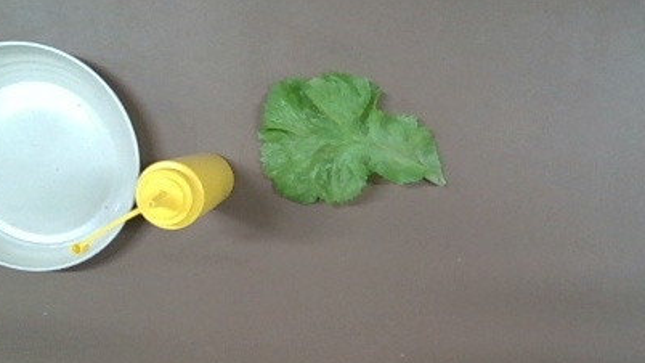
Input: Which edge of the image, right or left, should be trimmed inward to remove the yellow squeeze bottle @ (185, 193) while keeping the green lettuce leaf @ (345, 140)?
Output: left
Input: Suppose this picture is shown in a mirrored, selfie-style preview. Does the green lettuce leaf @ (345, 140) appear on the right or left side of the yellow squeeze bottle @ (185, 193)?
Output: left
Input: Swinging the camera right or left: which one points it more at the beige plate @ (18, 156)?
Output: left
